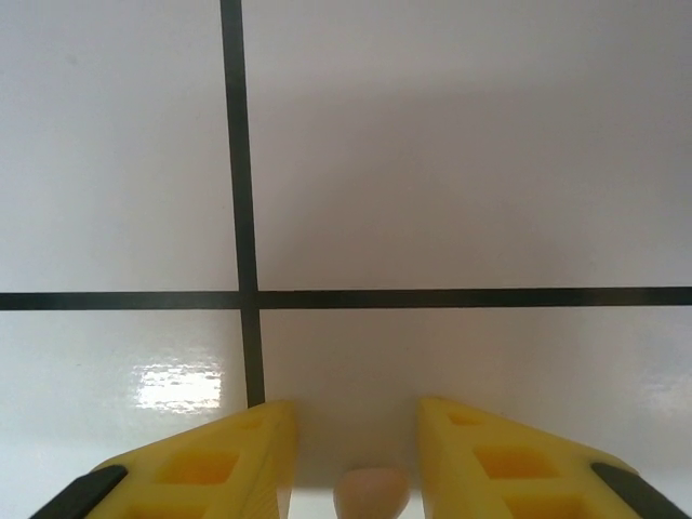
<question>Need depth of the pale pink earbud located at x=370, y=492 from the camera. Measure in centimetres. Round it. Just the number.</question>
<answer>9</answer>
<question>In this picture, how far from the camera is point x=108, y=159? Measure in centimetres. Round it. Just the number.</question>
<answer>8</answer>
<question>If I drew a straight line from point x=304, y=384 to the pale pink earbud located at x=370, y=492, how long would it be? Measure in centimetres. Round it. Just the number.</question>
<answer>3</answer>
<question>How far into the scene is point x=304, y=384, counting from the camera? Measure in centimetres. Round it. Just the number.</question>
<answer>9</answer>
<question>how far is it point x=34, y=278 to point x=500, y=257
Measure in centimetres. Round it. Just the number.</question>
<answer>10</answer>
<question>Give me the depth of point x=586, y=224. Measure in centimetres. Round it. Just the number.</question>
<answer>8</answer>
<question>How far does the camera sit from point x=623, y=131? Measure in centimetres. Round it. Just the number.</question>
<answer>8</answer>
